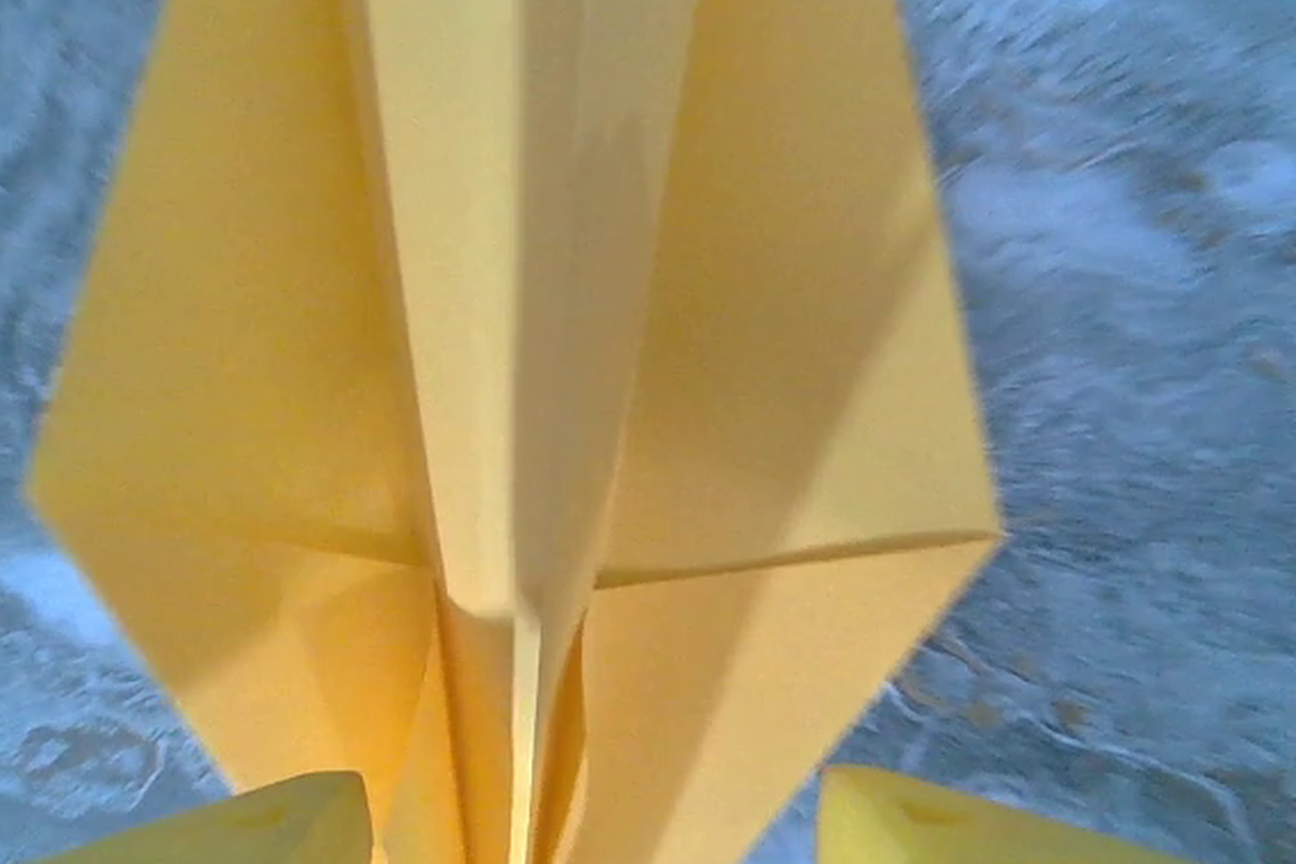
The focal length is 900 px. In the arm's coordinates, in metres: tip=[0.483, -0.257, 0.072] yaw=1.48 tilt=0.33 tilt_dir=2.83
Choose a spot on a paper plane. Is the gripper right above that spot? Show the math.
Paper plane: at (523, 390)
Spot straight below the gripper: (577, 738)
Gap right in the image ≈ -0.007 m
Gap up in the image ≈ 0.044 m
Image right, in the arm's axes = (cos(yaw), sin(yaw)) = (cos(1.48), sin(1.48)) = (0.091, 0.996)
Image up, in the arm's axes = (-sin(yaw), cos(yaw)) = (-0.996, 0.091)
Move = gap right × image right + gap up × image up = -0.007 × (0.091, 0.996) + 0.044 × (-0.996, 0.091) = (-0.044, -0.003) m
Target = tip + move = (0.483, -0.257) + (-0.044, -0.003) = (0.439, -0.260) m
Length of the move = √((-0.044)² + (-0.003)²) = 0.044 m
Lined up (within 0.02 m)? 0.044 ≥ 0.02, so no
